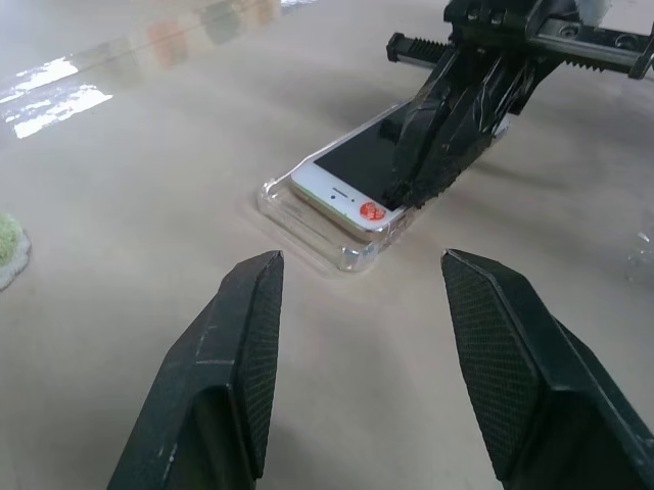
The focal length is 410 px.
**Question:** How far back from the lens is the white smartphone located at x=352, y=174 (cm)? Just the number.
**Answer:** 18.0

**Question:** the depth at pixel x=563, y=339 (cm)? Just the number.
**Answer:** 6.5

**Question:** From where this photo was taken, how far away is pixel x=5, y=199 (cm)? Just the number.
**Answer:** 17.5

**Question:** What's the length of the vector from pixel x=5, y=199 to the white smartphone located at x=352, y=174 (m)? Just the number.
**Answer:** 0.154

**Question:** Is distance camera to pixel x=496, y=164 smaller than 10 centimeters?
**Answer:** no

